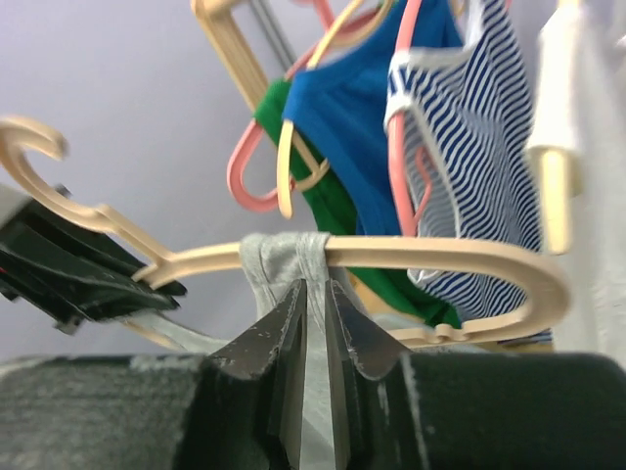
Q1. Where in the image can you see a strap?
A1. column 282, row 257

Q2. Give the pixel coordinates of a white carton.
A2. not in frame

